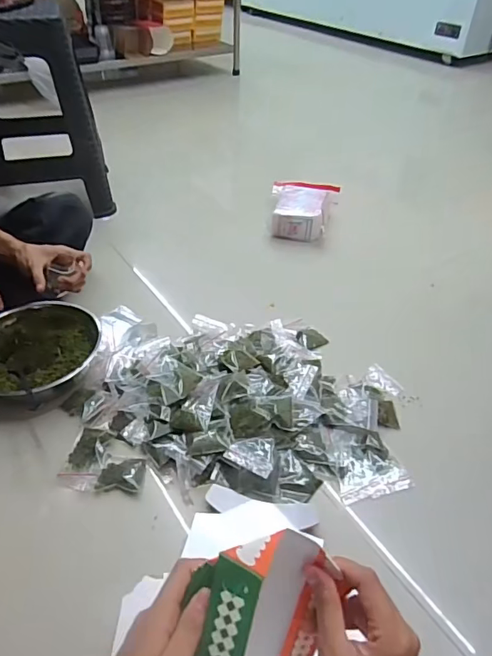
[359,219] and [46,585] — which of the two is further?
[359,219]

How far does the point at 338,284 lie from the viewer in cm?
239.3

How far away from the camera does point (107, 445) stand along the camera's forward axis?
0.748 meters

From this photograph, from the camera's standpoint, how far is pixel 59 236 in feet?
3.143

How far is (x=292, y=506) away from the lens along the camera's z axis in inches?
26.09

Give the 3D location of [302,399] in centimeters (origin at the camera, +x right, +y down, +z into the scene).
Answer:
(9.3, 11.8, 78.0)

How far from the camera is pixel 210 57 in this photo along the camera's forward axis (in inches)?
98.07

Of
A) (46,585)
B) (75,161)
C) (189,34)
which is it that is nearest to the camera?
(46,585)

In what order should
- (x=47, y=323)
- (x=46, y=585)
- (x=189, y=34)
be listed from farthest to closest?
(x=189, y=34) > (x=47, y=323) > (x=46, y=585)

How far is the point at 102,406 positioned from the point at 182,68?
7.436 ft

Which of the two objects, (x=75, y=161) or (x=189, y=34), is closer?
(x=75, y=161)

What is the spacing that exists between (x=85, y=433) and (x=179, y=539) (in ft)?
0.778

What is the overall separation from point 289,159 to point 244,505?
2079 millimetres

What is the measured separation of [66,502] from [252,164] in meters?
2.172

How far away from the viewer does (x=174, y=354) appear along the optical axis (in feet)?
2.760

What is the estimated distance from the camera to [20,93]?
1.969 metres

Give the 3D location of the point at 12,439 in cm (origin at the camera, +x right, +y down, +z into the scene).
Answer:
(-37.5, 17.9, 76.3)

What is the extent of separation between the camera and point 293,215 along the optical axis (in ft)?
3.941

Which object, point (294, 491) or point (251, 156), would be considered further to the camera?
point (251, 156)

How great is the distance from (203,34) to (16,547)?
2.534 meters

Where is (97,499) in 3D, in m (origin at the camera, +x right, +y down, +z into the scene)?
(-0.216, 0.250, 0.690)

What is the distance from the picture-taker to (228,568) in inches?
13.09

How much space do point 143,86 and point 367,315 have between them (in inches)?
64.93
